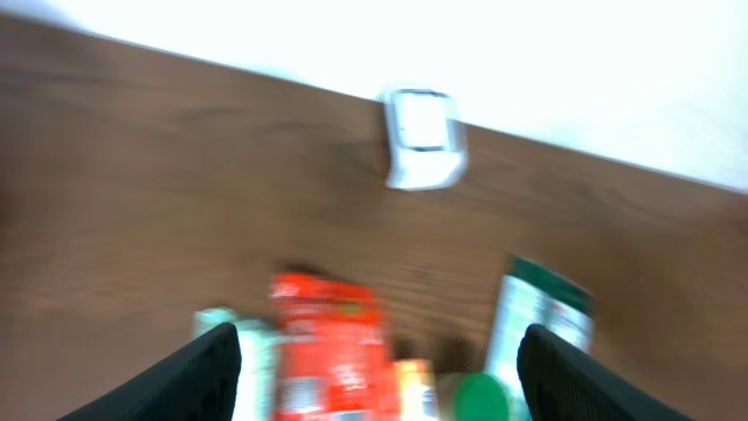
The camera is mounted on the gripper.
With 80 mm more along my pointing direction, would I still be short of the green-lidded jar at column 473, row 399? Yes or no?
Answer:
Yes
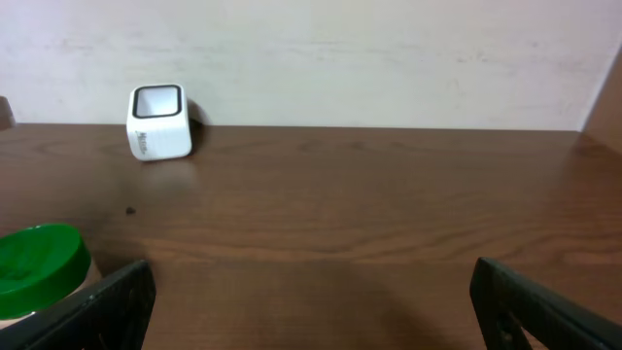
With 40 mm more along my pointing direction, would I still be short of the green-lidded jar at column 49, row 268? Yes or no?
Answer:
Yes
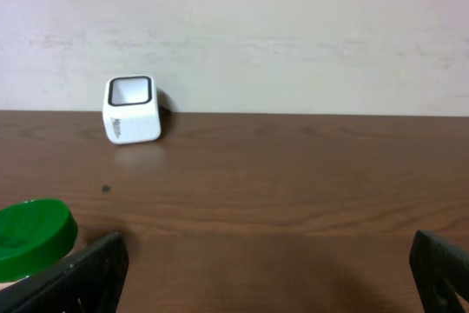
With 200 mm more along my pointing direction, would I still be short of the green lid at column 33, row 227? Yes or no?
Answer:
No
